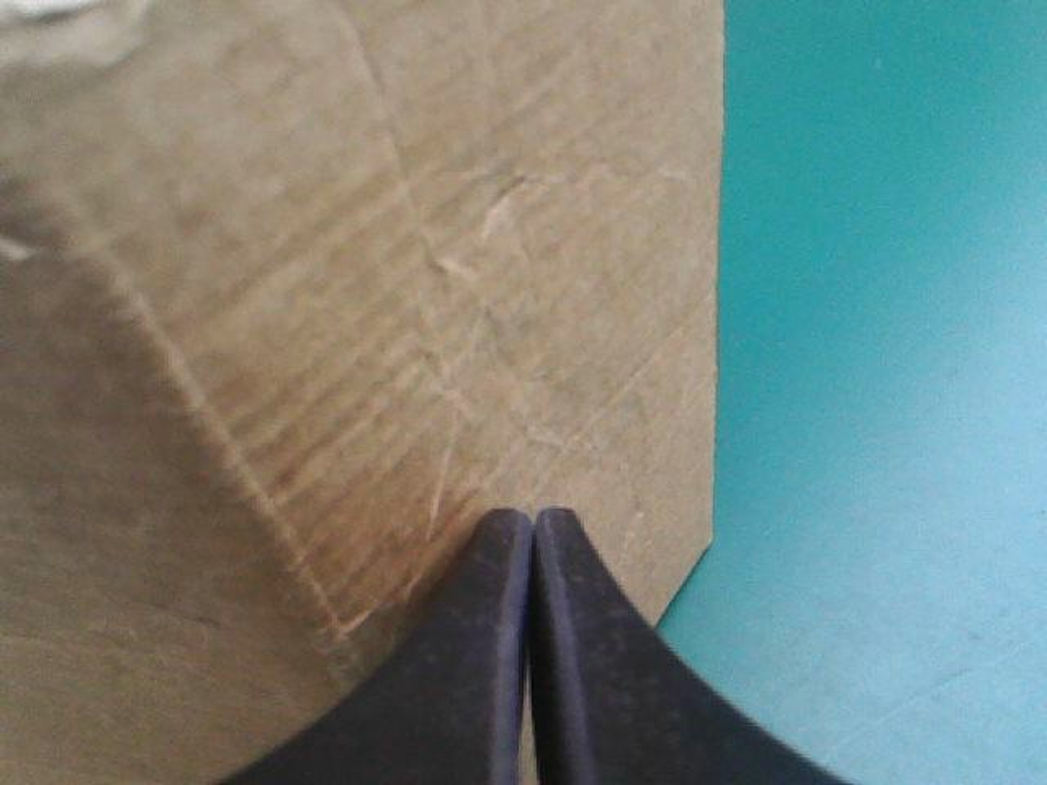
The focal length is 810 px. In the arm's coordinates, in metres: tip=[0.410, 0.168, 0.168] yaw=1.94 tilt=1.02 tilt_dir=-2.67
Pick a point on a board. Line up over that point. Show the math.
Board: at (329, 327)
Spot straight below the gripper: (588, 727)
Error right in the picture ≈ -0.012 m
Error up in the picture ≈ 0.002 m
Picture right, in the arm's axes = (cos(yaw), sin(yaw)) = (cos(1.94), sin(1.94)) = (-0.361, 0.933)
Picture up, in the arm's axes = (-sin(yaw), cos(yaw)) = (-0.933, -0.361)
Move = error right × picture right + error up × picture up = -0.012 × (-0.361, 0.933) + 0.002 × (-0.933, -0.361) = (0.002, -0.012) m
Goal = tip + move = (0.410, 0.168) + (0.002, -0.012) = (0.412, 0.156) m
Length of the move = √(0.002² + (-0.012)²) = 0.012 m
Lined up already (within 0.02 m)? 0.012 < 0.02, so yes
